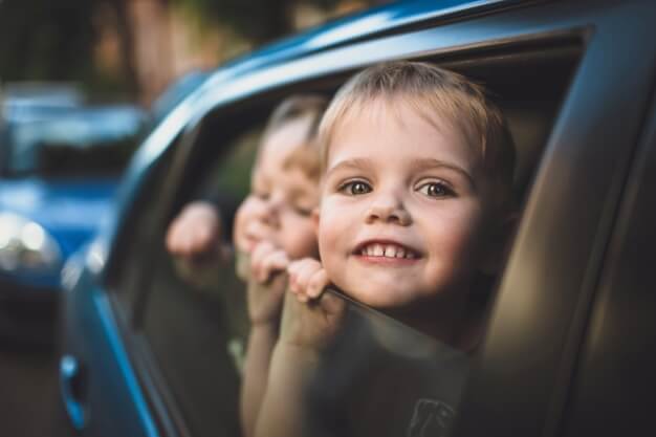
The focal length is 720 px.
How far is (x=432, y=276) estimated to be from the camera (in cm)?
99

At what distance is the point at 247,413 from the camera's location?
128cm

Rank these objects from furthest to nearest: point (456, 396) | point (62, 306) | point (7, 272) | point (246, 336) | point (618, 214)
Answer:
point (7, 272)
point (62, 306)
point (246, 336)
point (456, 396)
point (618, 214)

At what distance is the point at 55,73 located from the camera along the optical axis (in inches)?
704

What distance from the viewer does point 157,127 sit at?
2.36m

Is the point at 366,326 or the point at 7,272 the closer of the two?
the point at 366,326

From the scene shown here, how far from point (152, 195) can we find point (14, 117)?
4.16 m

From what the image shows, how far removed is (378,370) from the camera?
1.02 metres

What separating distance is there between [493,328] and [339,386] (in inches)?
14.3

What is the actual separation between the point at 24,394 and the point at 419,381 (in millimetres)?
3536

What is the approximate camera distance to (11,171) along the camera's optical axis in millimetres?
5430

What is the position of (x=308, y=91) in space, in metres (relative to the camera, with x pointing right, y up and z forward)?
(-0.04, 0.26, 1.46)

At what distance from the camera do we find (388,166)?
1021 mm

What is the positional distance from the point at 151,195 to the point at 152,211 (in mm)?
62

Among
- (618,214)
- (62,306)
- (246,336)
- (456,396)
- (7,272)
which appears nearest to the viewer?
(618,214)

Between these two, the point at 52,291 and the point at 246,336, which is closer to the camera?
the point at 246,336

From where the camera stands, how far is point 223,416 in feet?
4.55

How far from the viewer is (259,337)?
52.3 inches

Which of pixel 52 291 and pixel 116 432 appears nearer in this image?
pixel 116 432

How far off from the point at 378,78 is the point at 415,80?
7 cm

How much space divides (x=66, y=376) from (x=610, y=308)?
1778 mm

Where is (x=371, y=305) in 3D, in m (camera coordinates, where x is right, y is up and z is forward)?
(0.06, -0.13, 1.04)

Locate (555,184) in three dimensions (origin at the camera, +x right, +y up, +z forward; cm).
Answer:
(24, 4, 77)
